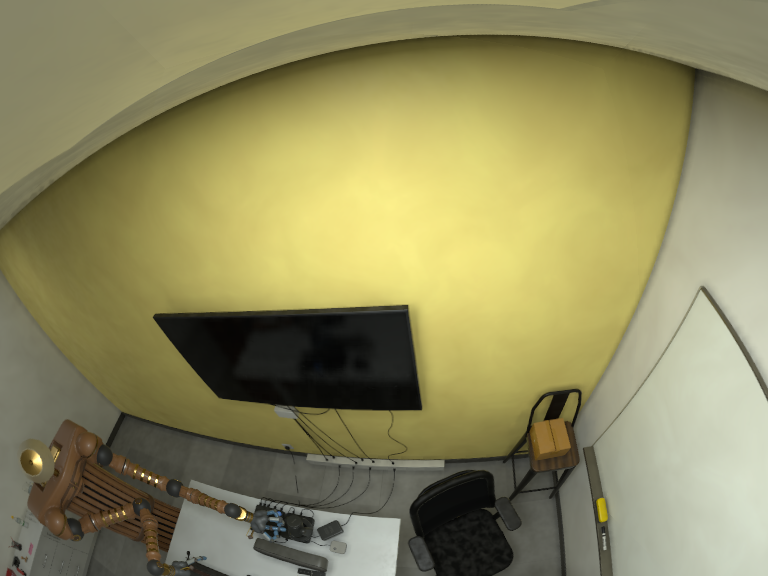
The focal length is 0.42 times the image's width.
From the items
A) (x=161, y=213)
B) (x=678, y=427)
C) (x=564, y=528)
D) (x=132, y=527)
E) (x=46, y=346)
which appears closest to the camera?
(x=678, y=427)

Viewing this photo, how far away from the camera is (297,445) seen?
2408 millimetres

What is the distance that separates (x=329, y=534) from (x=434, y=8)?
2023 millimetres

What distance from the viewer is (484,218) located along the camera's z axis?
968mm

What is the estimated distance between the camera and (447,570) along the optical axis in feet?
4.533

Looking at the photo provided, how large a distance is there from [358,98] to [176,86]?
52.1 cm

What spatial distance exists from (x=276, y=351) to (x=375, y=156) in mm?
907

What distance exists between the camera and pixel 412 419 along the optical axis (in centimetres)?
186.1

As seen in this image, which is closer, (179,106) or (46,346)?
(179,106)

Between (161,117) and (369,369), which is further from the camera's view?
(369,369)

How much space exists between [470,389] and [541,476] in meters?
1.351

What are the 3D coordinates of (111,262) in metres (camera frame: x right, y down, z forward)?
(-1.413, -0.132, 1.261)

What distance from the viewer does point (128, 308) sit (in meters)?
1.489

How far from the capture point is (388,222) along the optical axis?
101.5 centimetres

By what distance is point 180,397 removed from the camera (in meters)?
2.166

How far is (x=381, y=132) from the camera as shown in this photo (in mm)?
827

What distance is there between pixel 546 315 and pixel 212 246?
1.364 meters

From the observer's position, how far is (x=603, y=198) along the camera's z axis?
0.856 metres

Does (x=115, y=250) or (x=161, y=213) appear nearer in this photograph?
(x=161, y=213)

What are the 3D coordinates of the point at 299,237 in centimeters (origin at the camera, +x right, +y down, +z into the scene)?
(-29.1, -17.4, 108.3)

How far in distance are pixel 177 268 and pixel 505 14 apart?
1.455m

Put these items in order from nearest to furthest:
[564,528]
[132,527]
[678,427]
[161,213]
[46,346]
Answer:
[678,427], [161,213], [132,527], [564,528], [46,346]

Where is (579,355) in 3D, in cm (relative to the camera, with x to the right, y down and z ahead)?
(95.0, 32.8, 135.6)
